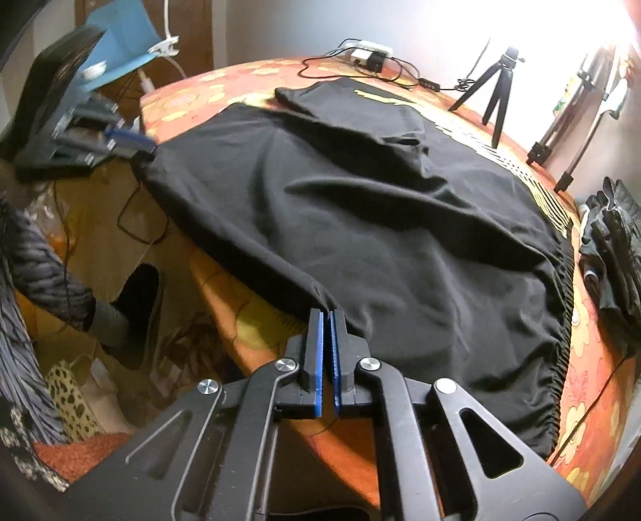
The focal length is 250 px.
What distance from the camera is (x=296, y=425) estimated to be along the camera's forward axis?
107 mm

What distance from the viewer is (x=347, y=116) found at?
28.1cm

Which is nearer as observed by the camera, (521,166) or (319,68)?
(521,166)

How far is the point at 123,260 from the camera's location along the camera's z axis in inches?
22.39

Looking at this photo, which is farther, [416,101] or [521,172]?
[416,101]

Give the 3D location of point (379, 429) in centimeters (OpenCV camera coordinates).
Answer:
(1.7, 5.0, 5.6)

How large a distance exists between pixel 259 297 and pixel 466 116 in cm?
54.6

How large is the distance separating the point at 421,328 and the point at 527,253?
5.28 inches

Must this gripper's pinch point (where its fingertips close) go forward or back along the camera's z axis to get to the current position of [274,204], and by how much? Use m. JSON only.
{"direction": "forward", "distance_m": 0.052}

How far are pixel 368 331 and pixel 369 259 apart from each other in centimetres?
5.0

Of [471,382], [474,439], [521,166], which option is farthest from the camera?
[521,166]

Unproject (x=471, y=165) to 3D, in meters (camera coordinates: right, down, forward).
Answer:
(0.194, -0.113, 0.262)

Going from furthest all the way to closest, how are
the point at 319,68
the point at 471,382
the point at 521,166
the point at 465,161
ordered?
the point at 319,68, the point at 521,166, the point at 465,161, the point at 471,382

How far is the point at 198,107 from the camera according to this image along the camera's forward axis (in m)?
0.30

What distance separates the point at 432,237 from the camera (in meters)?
0.17

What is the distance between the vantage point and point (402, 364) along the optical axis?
12.8cm

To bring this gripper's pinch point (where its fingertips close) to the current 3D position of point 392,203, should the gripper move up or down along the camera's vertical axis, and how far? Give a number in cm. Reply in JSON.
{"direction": "up", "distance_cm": 7.5}

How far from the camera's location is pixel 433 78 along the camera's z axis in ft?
1.57

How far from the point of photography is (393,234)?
0.18m

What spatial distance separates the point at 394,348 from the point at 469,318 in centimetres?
6.4

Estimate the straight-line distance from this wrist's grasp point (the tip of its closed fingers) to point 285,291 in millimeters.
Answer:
26

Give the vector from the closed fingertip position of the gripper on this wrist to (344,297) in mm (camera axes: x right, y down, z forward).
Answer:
(13, -10, 17)

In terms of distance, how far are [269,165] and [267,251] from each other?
101mm

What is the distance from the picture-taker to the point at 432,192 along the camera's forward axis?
194mm

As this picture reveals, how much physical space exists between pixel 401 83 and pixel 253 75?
340 millimetres

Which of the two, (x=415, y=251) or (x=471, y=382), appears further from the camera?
(x=415, y=251)

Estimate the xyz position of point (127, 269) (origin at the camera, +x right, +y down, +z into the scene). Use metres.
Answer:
(-0.555, 0.045, 0.555)
